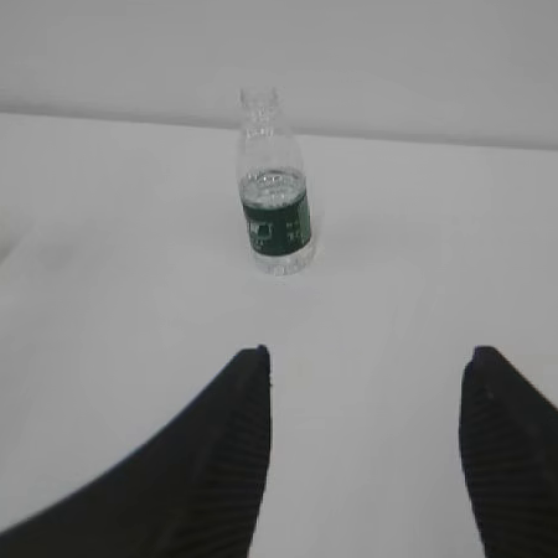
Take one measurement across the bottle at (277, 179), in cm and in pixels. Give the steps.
True size ≈ 5.8 cm
Endpoints: (238, 184), (304, 177)
Size in the image = √((304 − 238)² + (184 − 177)²) = 66 px
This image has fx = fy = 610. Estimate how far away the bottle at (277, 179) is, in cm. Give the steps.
Distance from the camera = focal length × true size / size in the image = 610 × 5.8 / 66 = 53.6 cm
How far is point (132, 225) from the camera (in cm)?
62.7
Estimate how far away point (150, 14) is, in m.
0.698
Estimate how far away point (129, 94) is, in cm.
77.4
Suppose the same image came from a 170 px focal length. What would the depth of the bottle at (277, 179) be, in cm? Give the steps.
Distance from the camera = focal length × true size / size in the image = 170 × 5.8 / 66 = 14.9 cm
